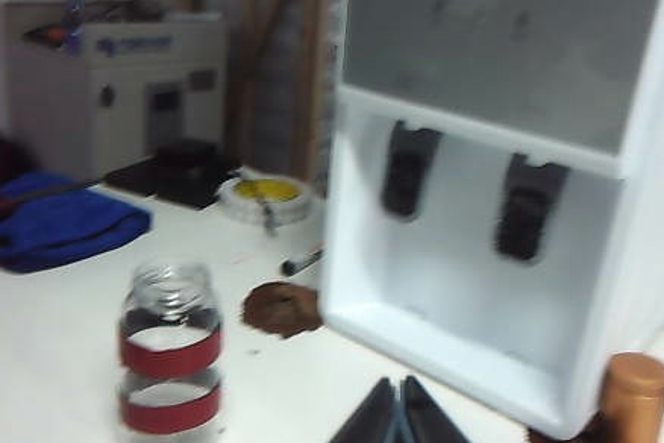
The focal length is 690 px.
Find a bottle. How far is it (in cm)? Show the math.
Pixel: (172, 317)
Edges: (123, 364), (214, 364)
Span in pixels = 214 − 123 = 91 px
Actual span ≈ 5.3 cm
Depth = focal length × actual span / span in pixels = 690 × 5.3 / 91 = 40.2 cm
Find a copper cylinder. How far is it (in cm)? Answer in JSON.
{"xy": [637, 378], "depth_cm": 49.2}
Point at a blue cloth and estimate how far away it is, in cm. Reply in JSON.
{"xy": [61, 229], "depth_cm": 69.7}
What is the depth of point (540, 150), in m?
0.45
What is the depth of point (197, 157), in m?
0.89
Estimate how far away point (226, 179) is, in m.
0.91
